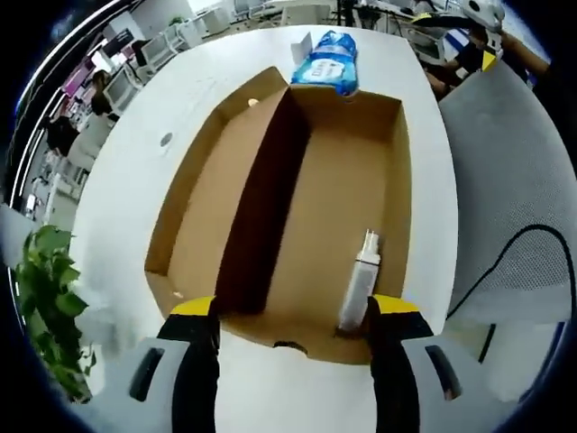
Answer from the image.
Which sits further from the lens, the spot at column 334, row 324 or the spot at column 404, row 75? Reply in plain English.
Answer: The spot at column 404, row 75 is deeper.
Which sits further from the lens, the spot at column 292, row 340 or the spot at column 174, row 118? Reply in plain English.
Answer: The spot at column 174, row 118 is deeper.
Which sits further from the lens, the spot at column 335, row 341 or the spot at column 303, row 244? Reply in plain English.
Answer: The spot at column 303, row 244 is deeper.
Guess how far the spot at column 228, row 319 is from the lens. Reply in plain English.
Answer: Somewhere near 15.5 cm.
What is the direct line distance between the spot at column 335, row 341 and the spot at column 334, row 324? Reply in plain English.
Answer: Straight line: 4.5 cm.
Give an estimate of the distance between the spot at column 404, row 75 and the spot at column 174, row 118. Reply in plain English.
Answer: Close to 59.8 cm.
